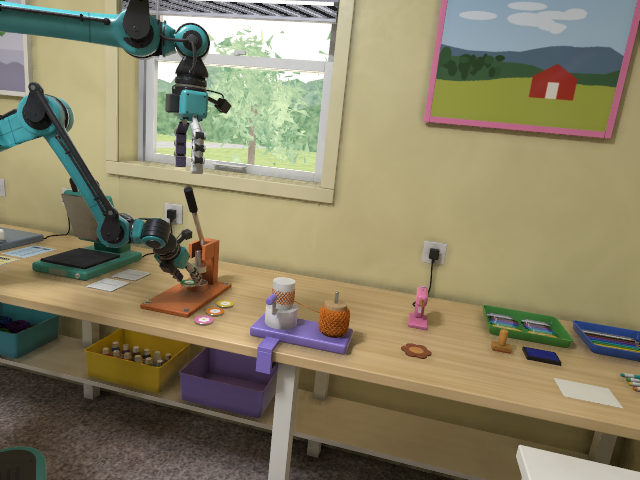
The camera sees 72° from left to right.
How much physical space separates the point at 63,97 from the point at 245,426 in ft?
5.424

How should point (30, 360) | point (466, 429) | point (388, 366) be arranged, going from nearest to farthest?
point (388, 366) → point (466, 429) → point (30, 360)

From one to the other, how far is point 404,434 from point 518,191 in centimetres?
97.7

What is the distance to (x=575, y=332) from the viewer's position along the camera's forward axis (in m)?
1.478

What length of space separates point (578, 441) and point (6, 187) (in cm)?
267.9

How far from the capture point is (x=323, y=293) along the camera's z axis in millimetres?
1599

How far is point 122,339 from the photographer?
1.982 metres

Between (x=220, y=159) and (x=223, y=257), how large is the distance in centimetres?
2973.5

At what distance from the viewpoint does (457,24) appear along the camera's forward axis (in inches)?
57.93

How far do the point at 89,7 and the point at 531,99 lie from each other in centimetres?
173.8

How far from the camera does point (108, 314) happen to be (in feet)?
4.097

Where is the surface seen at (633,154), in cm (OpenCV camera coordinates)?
(103.0, -28.1, 144.6)

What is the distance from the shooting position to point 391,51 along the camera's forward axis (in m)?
1.556

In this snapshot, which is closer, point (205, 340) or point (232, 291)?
point (205, 340)

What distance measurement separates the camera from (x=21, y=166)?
2017 mm

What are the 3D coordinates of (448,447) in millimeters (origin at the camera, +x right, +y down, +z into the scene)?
(464, 749, 1589)

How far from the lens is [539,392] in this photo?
1.071m

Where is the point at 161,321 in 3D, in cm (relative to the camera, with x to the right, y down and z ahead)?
(-44.6, 23.0, 124.0)

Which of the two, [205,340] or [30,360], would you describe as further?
[30,360]

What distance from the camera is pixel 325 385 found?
177.7 centimetres

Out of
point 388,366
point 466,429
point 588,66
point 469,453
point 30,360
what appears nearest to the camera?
point 388,366

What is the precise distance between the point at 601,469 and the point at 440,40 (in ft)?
4.253

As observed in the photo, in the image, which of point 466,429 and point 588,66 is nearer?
point 588,66
